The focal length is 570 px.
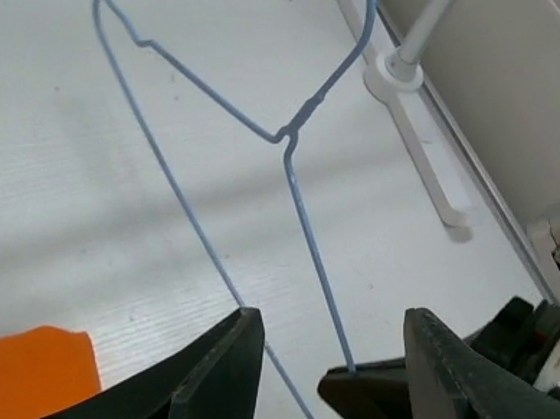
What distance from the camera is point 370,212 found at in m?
0.513

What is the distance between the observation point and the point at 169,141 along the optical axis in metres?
0.484

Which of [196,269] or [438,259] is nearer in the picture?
[196,269]

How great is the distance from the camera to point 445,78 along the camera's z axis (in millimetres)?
659

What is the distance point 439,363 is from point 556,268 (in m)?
0.120

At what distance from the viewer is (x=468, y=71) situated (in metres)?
0.629

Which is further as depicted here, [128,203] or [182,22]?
[182,22]

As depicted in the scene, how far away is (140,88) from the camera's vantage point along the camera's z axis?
503 mm

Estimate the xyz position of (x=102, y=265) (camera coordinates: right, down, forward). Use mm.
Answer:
(-123, 40, 413)

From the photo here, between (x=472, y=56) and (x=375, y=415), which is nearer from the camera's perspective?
(x=375, y=415)

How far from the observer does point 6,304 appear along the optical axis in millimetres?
380

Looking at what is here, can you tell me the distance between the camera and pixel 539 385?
0.195 m

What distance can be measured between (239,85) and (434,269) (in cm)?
24.7

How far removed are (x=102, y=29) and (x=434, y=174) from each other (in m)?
0.325

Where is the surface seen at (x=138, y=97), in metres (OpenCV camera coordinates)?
(-0.116, -0.093, 0.498)

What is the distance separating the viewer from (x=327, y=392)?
29.4 centimetres

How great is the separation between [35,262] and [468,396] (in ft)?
1.225

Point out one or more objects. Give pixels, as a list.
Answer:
- hanger wire (300, 195)
